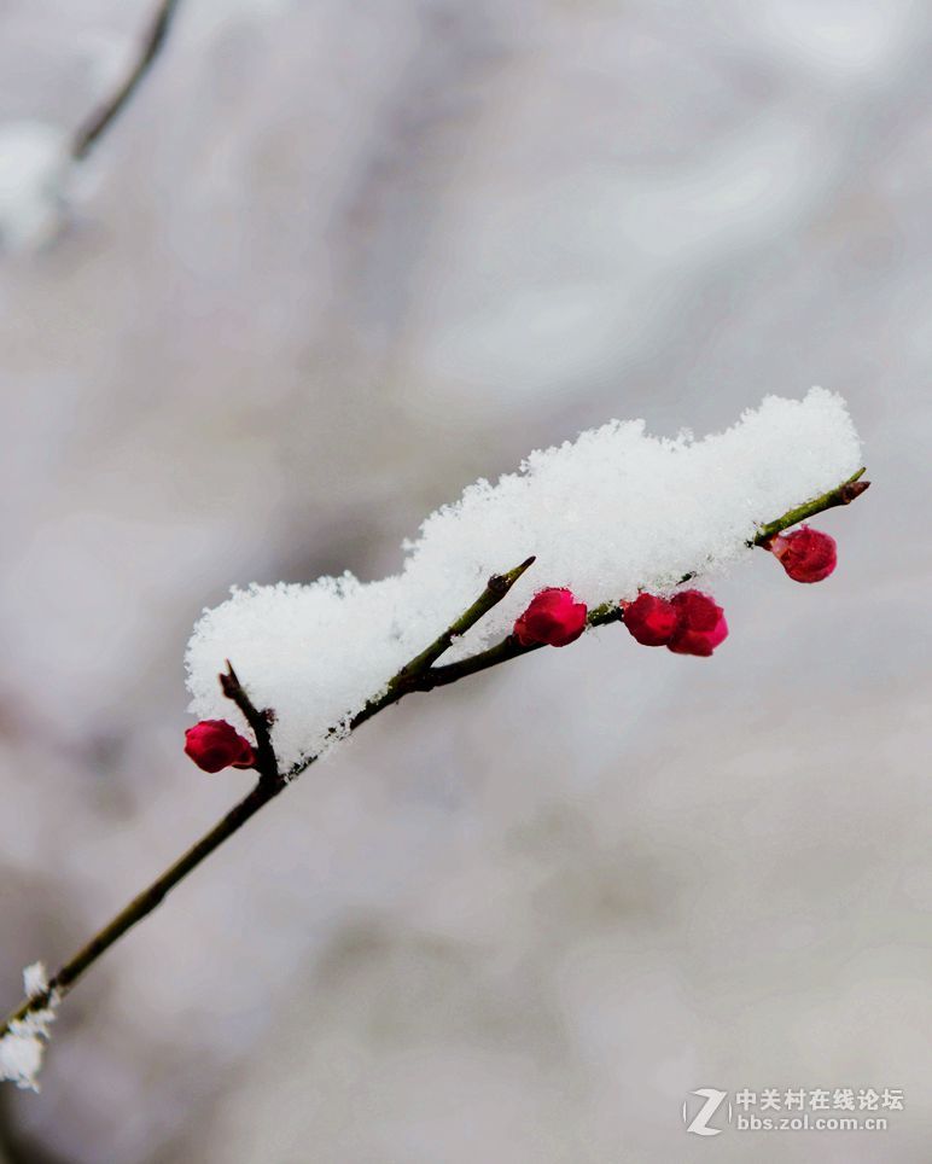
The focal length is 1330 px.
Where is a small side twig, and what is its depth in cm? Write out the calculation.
Position in the image: (255, 723)
Edges: (226, 661), (279, 780)
Apparent span = sqrt((279 - 226)**2 + (780 - 661)**2) = 130 px
Real span ~ 1.3 cm
Distance from the camera = focal length * real span / apparent span = 1330 * 1.3 / 130 = 13.3 cm
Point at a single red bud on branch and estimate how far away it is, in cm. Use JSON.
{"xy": [217, 746], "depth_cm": 13.4}
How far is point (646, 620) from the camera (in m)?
0.13
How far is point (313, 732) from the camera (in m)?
0.14
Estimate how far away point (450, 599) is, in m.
0.14
